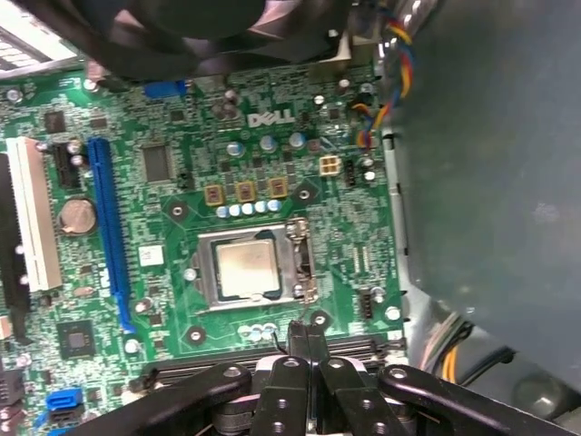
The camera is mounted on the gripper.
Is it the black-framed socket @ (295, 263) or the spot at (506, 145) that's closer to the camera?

the spot at (506, 145)

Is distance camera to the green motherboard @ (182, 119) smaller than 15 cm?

no

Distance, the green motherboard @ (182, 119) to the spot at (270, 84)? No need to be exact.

5 cm

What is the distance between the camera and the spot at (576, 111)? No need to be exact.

8 cm

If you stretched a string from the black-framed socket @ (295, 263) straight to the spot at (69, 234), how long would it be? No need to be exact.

13 cm

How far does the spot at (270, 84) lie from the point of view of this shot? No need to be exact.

21 cm

